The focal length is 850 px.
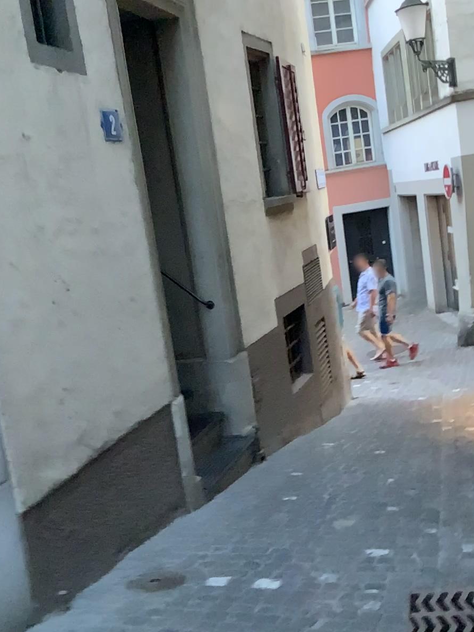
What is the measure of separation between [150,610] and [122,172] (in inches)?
90.3

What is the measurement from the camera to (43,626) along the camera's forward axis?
128 inches

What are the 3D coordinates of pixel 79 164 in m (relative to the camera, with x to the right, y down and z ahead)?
(-0.76, -0.73, 4.07)

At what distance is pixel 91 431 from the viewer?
3987 mm

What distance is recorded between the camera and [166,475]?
15.5 ft

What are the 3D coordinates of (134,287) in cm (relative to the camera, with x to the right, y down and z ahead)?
(-56, -15, 460)

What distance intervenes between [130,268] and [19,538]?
5.52 feet

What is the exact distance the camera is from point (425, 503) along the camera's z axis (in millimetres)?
4779

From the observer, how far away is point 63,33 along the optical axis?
4111 millimetres

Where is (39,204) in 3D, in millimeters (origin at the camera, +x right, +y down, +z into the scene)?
(-862, -486, 3694)

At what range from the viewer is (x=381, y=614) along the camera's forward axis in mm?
3269

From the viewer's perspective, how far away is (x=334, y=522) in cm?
453

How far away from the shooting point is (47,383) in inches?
144

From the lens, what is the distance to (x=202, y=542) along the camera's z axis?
14.0 ft
